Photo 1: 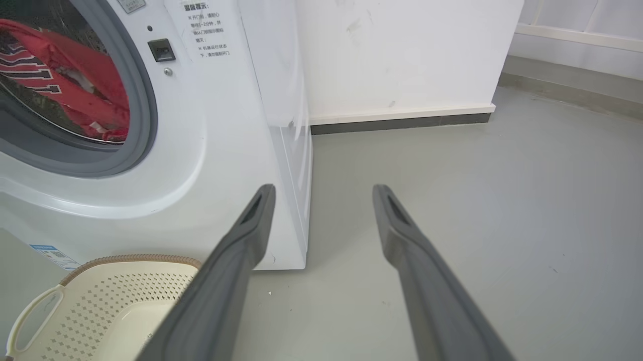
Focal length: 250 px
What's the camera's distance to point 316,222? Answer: About 66.8 centimeters.
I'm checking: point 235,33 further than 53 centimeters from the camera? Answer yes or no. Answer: No.
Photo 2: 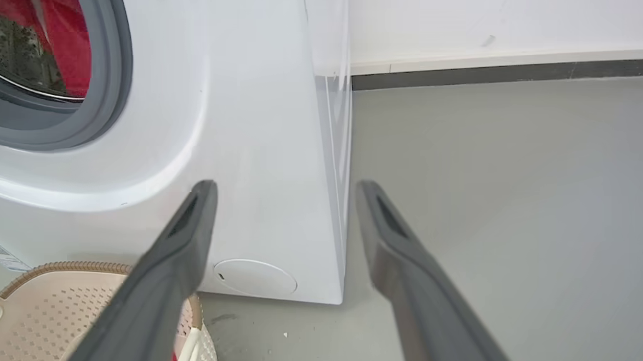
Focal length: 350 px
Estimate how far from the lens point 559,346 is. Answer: About 47.3 centimeters.
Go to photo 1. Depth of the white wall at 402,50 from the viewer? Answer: About 77.7 centimeters.
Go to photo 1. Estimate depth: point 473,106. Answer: About 88.4 centimeters.
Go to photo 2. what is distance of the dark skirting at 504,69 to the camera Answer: About 83.7 centimeters.
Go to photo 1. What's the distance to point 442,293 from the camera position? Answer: About 6.5 centimeters.
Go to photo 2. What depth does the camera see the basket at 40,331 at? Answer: About 45.8 centimeters.
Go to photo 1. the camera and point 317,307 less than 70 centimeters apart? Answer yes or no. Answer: Yes.
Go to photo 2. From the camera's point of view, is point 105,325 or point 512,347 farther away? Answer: Point 512,347.
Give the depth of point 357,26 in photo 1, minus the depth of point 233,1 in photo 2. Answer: 54.4 centimeters.
